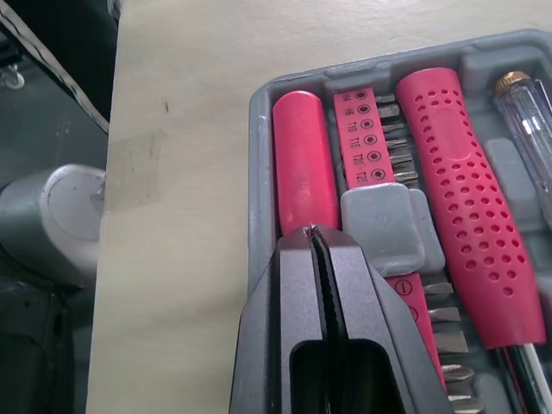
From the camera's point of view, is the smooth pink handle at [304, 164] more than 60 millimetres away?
yes
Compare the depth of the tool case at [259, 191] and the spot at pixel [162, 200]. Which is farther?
My answer is the spot at pixel [162, 200].
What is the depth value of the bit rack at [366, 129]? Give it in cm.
I'd say 12.3 centimetres.
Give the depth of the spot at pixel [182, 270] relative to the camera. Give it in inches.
Close to 4.9 inches.
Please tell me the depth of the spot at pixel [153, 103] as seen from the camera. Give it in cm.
The depth is 17.1 centimetres.
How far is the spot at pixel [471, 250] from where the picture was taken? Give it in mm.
Its depth is about 97 millimetres.
